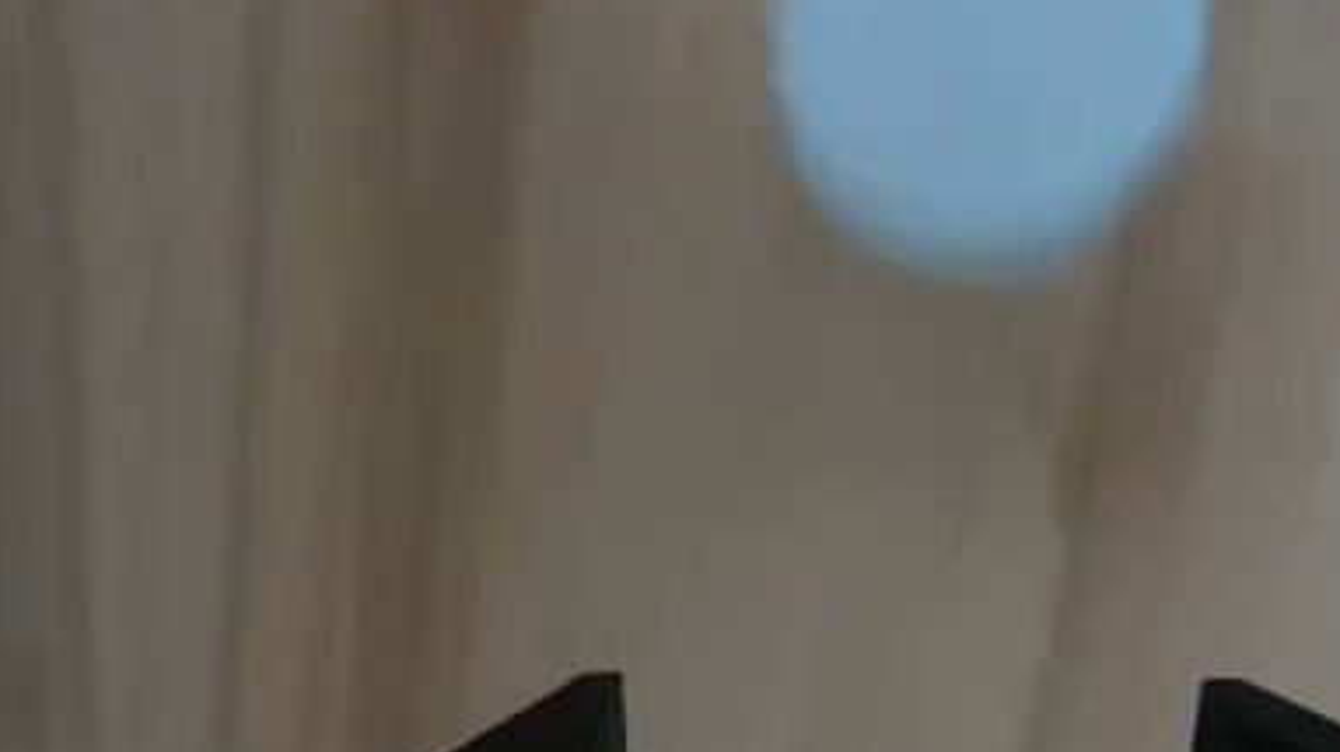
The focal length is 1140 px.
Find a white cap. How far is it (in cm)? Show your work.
Pixel: (988, 75)
Endpoints: (774, 87), (1194, 87)
Span in pixels = 1194 - 774 = 420 px
Physical span ~ 4.0 cm
Depth = focal length * physical span / span in pixels = 1140 * 4.0 / 420 = 10.9 cm
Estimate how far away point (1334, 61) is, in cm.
19.2
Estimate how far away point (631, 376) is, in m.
0.21
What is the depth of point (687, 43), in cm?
19.6
